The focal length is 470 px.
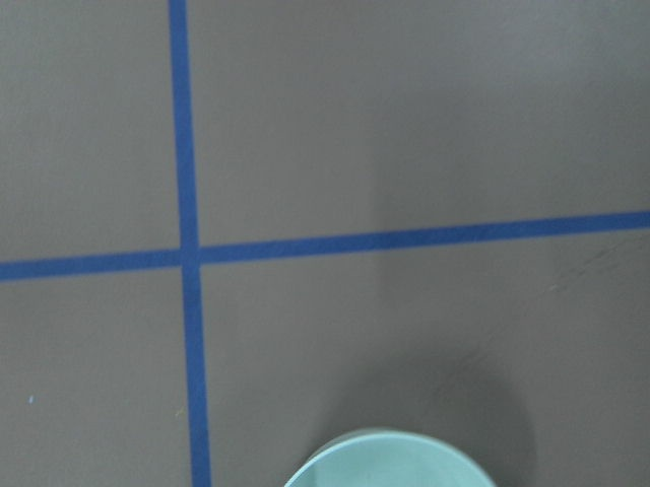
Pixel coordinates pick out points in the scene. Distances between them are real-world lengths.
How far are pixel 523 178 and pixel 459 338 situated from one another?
0.108m

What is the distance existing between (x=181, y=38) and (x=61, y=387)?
0.221 meters

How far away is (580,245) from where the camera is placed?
293 mm

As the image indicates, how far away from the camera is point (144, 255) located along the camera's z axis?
28.0cm

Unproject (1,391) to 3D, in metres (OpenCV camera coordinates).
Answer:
(-0.188, 0.085, 0.272)

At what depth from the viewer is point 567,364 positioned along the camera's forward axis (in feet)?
0.944

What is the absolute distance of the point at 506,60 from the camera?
30.0 cm

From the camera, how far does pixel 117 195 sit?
28.3 cm

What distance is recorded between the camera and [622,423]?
0.287 m

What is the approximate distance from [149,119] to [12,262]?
0.117 m

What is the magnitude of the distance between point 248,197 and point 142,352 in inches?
4.36

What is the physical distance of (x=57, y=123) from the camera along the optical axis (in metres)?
0.285

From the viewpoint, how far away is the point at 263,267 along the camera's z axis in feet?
0.932

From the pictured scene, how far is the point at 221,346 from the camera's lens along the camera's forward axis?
0.918 ft

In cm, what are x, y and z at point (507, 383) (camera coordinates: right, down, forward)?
(11.0, 8.3, 28.5)

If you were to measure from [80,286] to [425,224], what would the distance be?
0.209 m

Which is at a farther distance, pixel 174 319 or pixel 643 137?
pixel 643 137

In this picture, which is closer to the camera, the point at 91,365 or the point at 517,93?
the point at 91,365

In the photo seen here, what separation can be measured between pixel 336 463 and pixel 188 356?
10.7 cm

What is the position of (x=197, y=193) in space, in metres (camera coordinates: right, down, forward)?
(-0.077, -0.032, 0.285)
